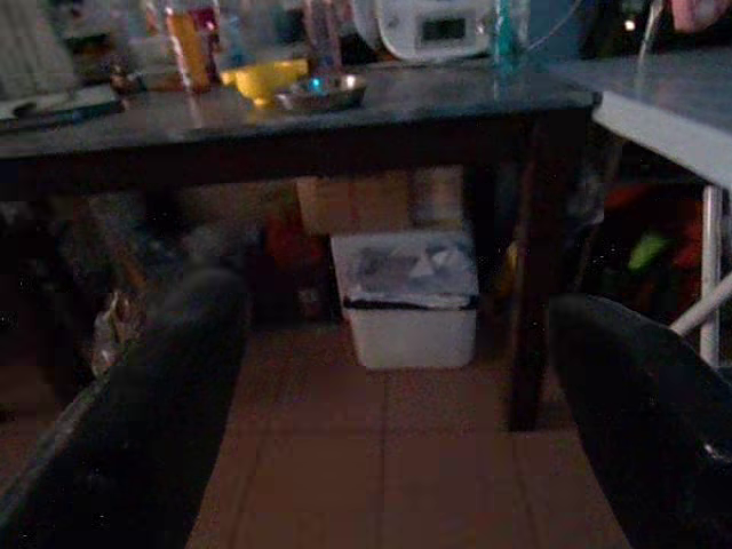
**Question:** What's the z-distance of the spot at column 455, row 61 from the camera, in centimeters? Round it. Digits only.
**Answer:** 96

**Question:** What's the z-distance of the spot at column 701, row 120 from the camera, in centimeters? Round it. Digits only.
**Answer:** 44

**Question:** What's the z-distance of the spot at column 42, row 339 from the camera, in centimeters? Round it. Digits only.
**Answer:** 96

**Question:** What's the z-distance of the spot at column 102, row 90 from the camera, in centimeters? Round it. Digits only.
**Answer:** 102

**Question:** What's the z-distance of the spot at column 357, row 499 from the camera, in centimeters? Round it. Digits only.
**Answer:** 91

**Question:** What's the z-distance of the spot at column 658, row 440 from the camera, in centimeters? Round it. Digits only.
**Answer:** 6

